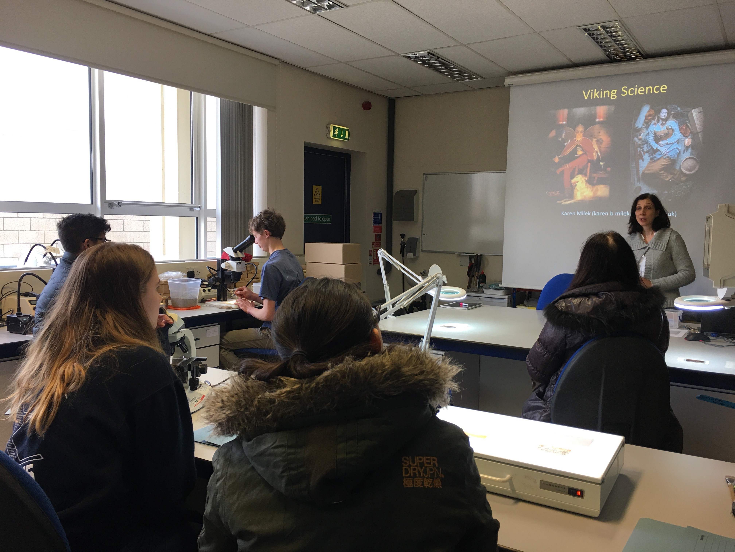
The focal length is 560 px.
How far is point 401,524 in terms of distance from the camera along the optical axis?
2.86ft

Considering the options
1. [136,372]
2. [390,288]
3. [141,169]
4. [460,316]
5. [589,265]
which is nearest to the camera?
[136,372]

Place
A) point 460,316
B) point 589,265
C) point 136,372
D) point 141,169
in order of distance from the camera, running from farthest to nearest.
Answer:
1. point 141,169
2. point 460,316
3. point 589,265
4. point 136,372

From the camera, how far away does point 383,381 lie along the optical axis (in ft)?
2.91

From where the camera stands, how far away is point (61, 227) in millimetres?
2740

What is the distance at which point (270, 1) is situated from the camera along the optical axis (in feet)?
11.7

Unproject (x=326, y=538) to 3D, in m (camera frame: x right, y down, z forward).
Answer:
(-0.06, 0.40, 0.86)

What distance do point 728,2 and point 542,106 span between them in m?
1.76

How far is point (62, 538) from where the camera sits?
0.89m

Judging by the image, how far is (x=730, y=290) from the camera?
4.26 meters

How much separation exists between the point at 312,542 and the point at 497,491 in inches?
23.0

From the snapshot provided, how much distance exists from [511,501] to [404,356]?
556mm

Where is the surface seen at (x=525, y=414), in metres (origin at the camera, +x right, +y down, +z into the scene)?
(0.61, 0.53, 2.16)

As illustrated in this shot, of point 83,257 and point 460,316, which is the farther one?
point 460,316

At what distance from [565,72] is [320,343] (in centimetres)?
475

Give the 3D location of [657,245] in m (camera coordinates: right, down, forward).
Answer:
(1.87, -0.20, 3.61)

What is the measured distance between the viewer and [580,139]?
495 cm

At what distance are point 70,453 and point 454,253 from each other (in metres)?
5.24

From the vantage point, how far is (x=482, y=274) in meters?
5.87

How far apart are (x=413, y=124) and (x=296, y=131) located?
5.41 feet

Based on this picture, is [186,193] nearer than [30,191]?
No

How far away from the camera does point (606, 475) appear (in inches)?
46.8

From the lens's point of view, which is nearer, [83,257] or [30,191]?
[83,257]
